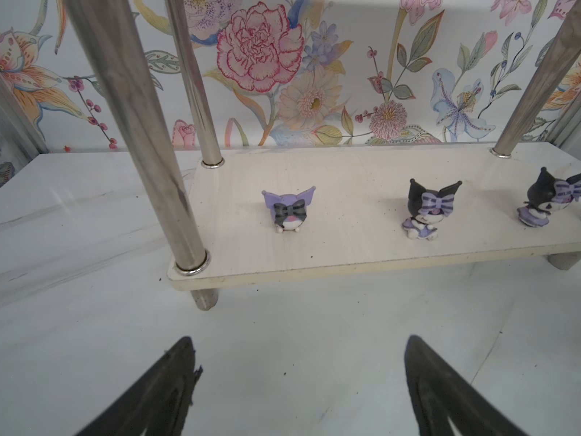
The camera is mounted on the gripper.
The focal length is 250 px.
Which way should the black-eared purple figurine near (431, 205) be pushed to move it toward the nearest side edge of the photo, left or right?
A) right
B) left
A
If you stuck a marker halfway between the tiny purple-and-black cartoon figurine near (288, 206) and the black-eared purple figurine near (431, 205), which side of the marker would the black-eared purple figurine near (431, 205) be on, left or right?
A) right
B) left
A
